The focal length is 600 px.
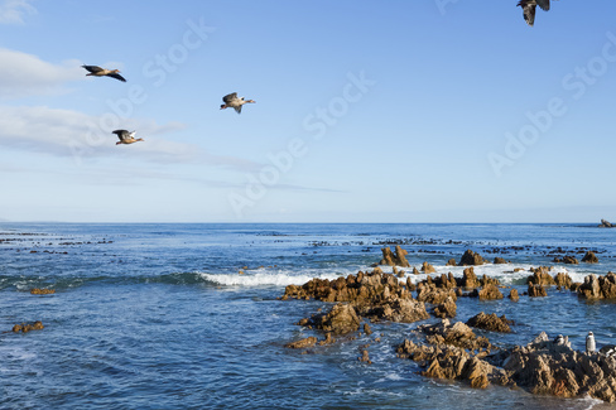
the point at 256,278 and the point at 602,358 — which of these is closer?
the point at 602,358

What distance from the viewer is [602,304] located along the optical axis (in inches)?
1245

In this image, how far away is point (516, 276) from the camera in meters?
45.3

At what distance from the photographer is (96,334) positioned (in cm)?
2634

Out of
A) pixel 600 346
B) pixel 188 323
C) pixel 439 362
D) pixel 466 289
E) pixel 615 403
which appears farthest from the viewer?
pixel 466 289

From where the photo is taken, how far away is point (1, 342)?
25.0 meters

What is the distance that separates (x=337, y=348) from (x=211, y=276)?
84.3ft

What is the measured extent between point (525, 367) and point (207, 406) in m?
8.27

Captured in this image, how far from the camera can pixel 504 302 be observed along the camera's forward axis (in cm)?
3358

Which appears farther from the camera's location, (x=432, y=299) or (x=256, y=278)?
(x=256, y=278)

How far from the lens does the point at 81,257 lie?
217 ft

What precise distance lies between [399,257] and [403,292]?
712 inches

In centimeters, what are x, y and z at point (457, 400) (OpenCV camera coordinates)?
(383, 490, 1516)

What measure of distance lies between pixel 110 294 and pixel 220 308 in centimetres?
994

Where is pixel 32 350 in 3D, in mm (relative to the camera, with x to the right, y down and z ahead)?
(-9171, 4881, 23462)

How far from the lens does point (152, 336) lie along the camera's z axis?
2575cm

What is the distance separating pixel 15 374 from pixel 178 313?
11958 millimetres

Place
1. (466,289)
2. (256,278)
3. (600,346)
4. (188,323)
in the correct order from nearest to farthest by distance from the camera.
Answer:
(600,346) → (188,323) → (466,289) → (256,278)

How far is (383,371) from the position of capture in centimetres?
1841

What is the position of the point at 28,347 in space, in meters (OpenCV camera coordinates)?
(-9.48, 4.88, 23.92)

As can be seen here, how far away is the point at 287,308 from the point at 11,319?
39.7 feet

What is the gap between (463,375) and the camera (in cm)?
1693

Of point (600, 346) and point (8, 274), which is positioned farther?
point (8, 274)
